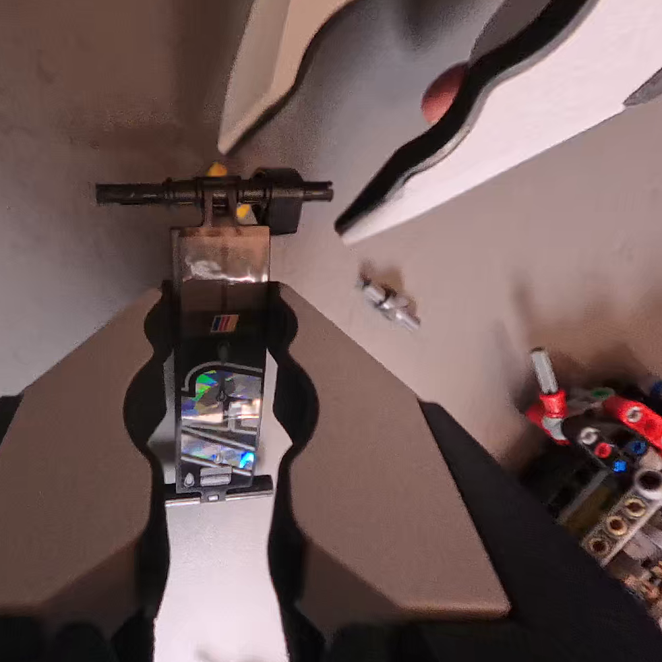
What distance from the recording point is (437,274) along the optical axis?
193 mm

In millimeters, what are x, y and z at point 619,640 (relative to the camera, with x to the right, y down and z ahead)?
(30, 34, 67)

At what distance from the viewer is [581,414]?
0.638ft

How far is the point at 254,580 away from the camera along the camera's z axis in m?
0.189

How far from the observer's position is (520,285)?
0.203 m

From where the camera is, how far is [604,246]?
21.0 centimetres

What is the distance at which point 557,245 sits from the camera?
8.05 inches

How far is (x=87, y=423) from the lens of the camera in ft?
0.269

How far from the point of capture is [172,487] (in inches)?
6.07

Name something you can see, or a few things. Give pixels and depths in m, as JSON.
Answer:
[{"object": "shiny sticker", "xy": [218, 395], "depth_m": 0.136}, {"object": "connector", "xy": [207, 193], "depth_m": 0.124}]
